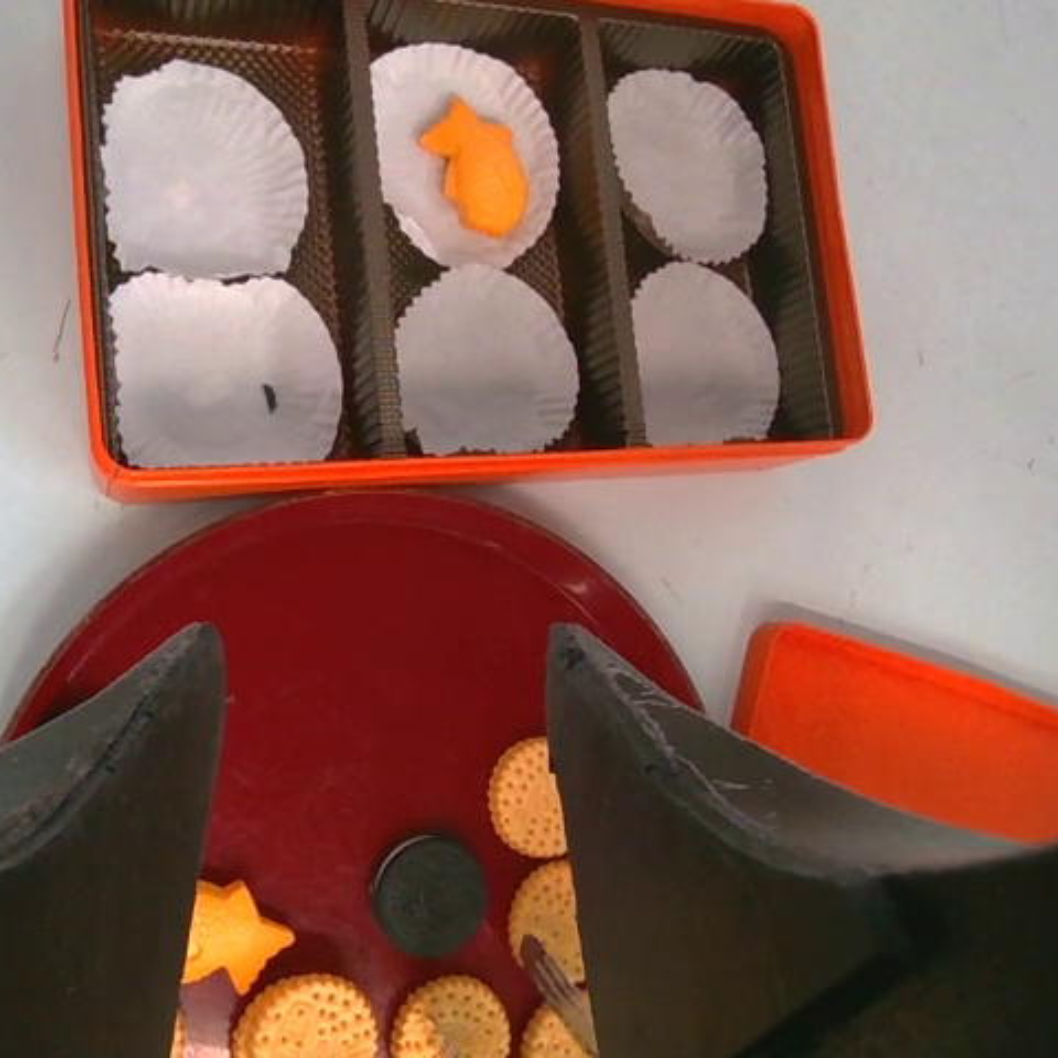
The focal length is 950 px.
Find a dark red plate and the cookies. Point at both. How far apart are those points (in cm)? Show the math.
Dark red plate: at (336, 596), depth ≈ 38.1 cm
Cookies: at (527, 796), depth ≈ 38.7 cm
Offset across the image ≈ 11.4 cm
Depth offset = 38.7 - 38.1 = 0.6 cm
Total distance = √(offset across the image² + depth offset²) = √(11.4² + 0.6²) = 11.4 cm
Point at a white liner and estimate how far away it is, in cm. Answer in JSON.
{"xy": [424, 93], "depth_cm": 41.1}
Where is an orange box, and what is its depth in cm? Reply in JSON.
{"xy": [457, 468], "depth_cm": 35.4}
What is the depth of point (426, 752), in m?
0.39
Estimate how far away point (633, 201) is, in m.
0.42
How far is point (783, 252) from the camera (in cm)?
43.5
